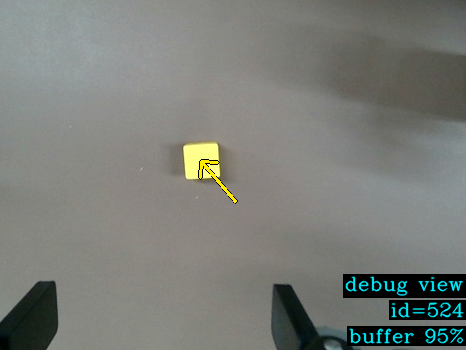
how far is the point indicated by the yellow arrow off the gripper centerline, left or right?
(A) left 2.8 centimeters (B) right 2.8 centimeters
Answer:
(B)
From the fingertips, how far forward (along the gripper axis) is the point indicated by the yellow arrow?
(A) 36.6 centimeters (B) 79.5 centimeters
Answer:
(A)
